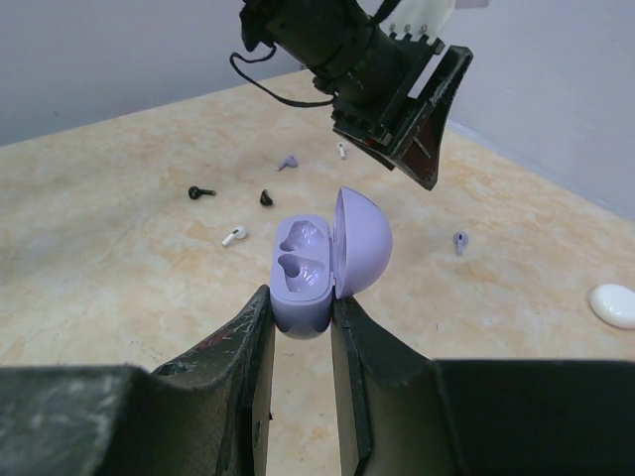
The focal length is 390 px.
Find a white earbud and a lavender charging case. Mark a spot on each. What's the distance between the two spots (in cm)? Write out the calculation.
White earbud: at (239, 233), depth ≈ 43.7 cm
Lavender charging case: at (316, 260), depth ≈ 13.2 cm
Offset in the image plane ≈ 8.8 cm
Depth offset = 43.7 − 13.2 = 30.5 cm
Total distance = √(offset in the image plane² + depth offset²) = √(8.8² + 30.5²) = 31.7 cm
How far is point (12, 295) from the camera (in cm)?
37.1
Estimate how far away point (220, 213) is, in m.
0.47
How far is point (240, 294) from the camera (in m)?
0.39
